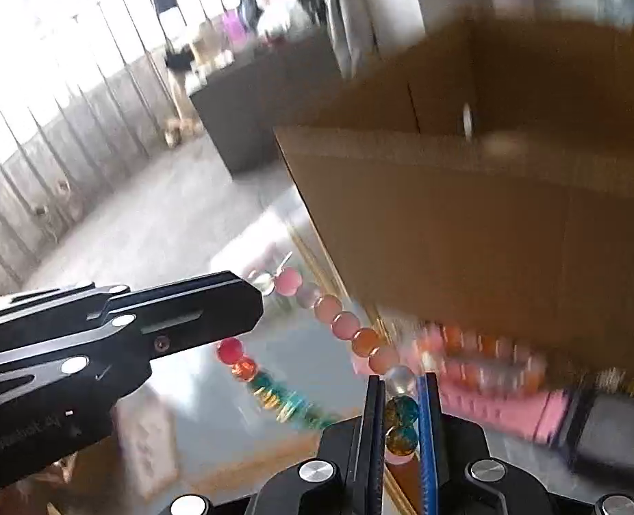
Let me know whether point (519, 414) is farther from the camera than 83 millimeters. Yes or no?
yes
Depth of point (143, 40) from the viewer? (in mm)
around 1984 millimeters
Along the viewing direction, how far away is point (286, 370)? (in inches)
around 9.2 inches
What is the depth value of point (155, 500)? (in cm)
around 21.0 centimeters
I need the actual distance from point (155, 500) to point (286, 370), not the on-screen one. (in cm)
around 11.8 centimeters
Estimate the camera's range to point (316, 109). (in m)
around 0.204 meters
